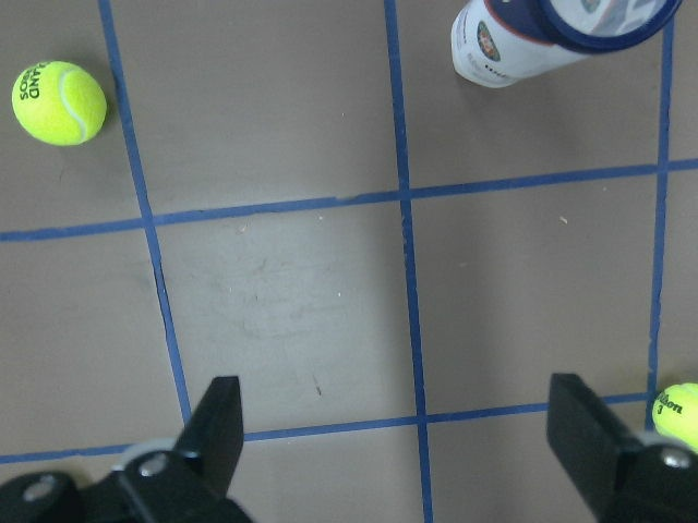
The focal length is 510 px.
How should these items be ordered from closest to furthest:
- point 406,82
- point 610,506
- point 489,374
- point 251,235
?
1. point 610,506
2. point 406,82
3. point 251,235
4. point 489,374

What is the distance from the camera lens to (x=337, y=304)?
49.8 cm

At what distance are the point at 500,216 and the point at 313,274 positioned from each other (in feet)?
0.606

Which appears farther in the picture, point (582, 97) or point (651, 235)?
point (651, 235)

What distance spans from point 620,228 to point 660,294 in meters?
0.083

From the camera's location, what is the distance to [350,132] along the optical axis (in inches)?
18.00

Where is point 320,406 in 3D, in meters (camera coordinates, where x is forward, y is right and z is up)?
(0.526, -0.039, -0.152)

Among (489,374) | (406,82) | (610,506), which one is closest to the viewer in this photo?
(610,506)

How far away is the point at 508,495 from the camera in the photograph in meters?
0.559

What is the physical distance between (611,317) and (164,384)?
0.454 metres

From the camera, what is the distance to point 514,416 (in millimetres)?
534

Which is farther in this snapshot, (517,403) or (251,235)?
(517,403)

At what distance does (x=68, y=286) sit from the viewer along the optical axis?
48.7 cm

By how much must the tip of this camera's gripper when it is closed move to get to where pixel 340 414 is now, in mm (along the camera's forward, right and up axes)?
(370, -29, -122)

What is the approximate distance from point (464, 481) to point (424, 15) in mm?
468

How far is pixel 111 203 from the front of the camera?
1.536ft

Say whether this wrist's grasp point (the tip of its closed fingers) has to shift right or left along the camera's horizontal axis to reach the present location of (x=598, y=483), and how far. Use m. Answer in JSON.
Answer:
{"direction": "right", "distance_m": 0.042}

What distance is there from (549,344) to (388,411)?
17.7 centimetres

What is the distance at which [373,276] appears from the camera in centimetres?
49.2

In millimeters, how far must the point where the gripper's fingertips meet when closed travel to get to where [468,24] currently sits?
301

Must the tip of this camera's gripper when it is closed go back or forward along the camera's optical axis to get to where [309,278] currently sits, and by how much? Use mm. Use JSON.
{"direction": "forward", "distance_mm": 332}

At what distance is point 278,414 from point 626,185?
1.337 ft

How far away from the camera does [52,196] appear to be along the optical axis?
0.465 meters

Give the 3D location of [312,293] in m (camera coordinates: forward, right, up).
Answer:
(0.495, -0.044, -0.033)

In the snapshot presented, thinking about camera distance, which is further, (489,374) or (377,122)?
(489,374)

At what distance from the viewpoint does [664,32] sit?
0.442m

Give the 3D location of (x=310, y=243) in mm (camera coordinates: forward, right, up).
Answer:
(482, -45, 15)
